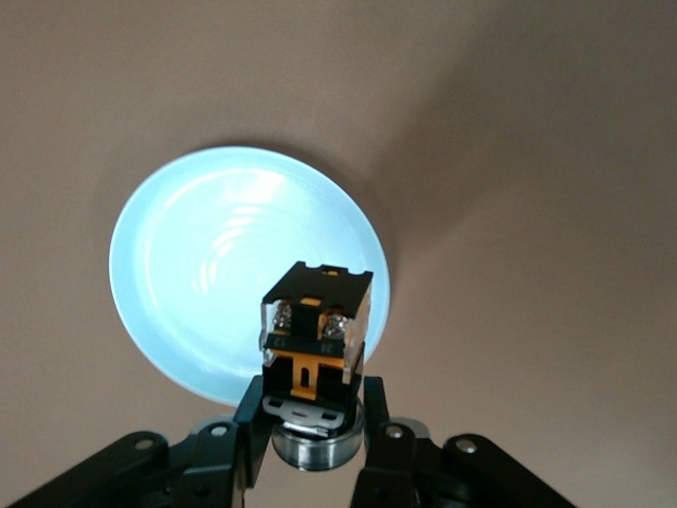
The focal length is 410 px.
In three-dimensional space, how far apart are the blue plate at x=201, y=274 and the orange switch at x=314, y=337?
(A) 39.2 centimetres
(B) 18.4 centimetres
(B)
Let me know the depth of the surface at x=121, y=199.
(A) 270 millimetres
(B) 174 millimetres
(A)
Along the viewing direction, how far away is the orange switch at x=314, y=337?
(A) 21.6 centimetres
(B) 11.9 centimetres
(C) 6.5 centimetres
(B)
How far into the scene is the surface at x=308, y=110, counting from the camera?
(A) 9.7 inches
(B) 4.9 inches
(A)
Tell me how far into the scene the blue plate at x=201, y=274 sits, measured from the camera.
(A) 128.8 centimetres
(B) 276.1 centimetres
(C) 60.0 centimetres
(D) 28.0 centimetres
(D)
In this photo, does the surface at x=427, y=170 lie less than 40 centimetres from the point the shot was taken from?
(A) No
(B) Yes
(B)
